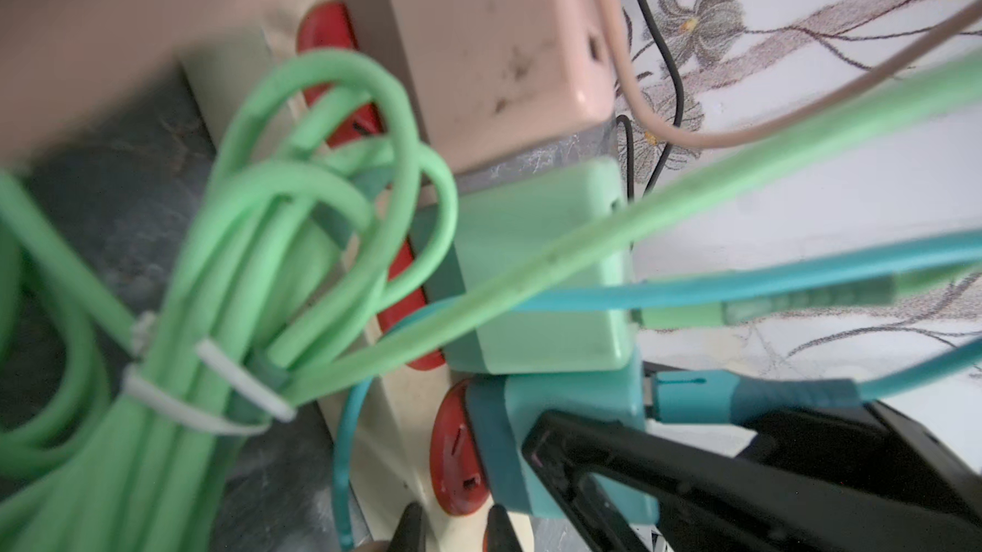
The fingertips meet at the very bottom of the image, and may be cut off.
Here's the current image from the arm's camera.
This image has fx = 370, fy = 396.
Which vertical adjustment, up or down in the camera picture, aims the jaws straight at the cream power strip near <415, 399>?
up
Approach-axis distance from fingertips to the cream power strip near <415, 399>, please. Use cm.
1.7
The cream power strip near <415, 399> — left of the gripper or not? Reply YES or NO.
YES
